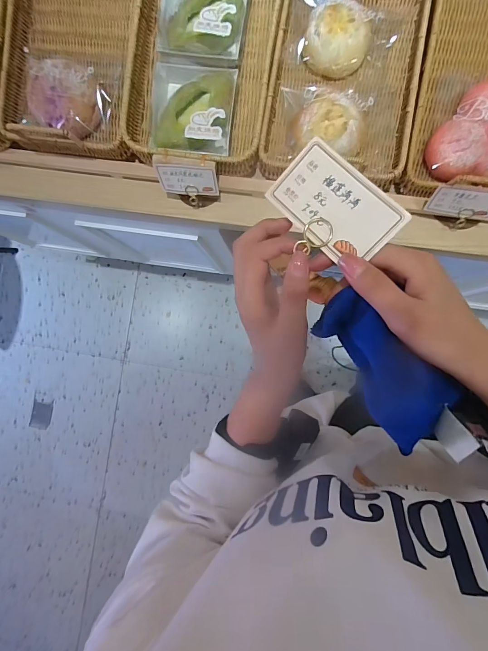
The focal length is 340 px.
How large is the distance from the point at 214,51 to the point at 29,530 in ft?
5.689

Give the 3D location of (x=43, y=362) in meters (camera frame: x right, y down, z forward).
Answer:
(-0.826, 0.154, 1.407)

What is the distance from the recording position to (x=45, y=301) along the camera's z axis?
4.674ft

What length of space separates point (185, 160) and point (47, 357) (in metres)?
1.219

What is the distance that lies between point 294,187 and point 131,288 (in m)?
1.250

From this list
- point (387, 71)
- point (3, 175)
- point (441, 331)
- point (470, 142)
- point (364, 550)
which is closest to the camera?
point (364, 550)

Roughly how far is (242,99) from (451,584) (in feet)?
1.914

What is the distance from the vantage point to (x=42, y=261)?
1.448 metres

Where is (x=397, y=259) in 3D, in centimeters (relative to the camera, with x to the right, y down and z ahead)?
(10.1, -4.3, 22.5)

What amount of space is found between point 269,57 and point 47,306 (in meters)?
1.305

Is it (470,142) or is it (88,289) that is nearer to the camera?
(470,142)

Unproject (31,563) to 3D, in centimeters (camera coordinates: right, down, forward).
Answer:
(-86.5, 96.5, 138.9)

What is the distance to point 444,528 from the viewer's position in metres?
0.200

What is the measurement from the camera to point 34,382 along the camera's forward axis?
55.53 inches

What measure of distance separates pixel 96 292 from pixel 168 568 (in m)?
1.319

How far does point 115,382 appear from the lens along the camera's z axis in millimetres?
1377

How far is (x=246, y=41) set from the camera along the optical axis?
0.518m

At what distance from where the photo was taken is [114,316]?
1389 mm

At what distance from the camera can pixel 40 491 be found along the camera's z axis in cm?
139.9

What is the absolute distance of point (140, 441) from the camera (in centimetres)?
135.2

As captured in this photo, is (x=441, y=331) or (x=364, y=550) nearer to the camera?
(x=364, y=550)

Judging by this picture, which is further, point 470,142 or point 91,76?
point 91,76

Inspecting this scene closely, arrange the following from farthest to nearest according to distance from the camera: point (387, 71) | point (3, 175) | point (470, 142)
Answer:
point (3, 175)
point (387, 71)
point (470, 142)
